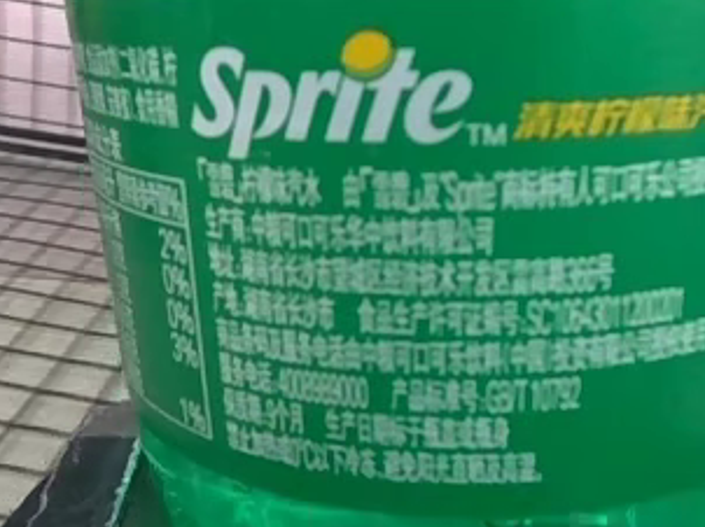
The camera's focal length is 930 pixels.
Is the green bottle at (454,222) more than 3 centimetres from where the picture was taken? yep
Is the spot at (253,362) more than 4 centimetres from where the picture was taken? yep
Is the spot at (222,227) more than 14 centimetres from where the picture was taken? nope
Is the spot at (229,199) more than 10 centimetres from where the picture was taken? nope
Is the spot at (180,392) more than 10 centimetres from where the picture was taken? nope
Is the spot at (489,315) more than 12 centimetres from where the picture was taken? nope
